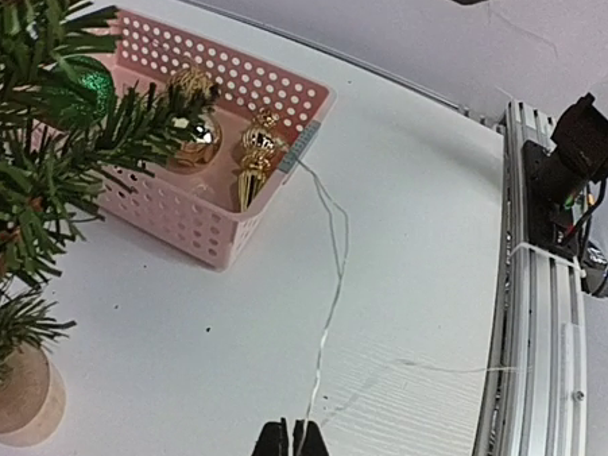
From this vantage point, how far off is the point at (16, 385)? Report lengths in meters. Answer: About 0.24m.
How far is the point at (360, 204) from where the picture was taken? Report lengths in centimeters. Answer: I'd say 48cm.
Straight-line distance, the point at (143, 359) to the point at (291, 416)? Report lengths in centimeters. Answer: It comes to 12cm.
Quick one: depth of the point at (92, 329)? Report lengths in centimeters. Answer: Somewhere near 33cm.
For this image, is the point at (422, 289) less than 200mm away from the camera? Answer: no
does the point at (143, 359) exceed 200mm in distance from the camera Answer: yes
